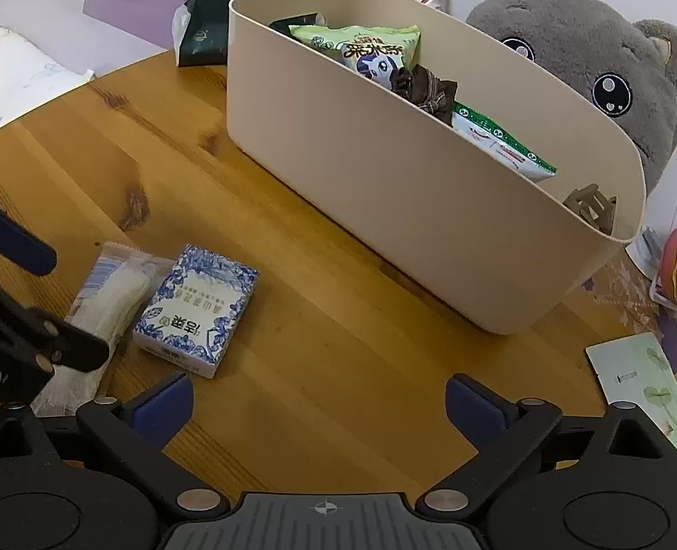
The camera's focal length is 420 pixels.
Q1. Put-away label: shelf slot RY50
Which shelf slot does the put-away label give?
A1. The label gives shelf slot RY50.

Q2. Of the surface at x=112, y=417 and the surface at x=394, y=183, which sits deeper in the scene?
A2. the surface at x=394, y=183

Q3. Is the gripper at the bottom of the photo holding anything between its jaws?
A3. No, the jaws are open and there is nothing between them.

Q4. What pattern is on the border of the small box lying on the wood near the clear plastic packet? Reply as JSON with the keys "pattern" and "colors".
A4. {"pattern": "floral", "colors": ["blue", "white"]}

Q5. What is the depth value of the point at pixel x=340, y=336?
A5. about 24.7 cm

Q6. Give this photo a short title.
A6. Snack bin on a wooden table

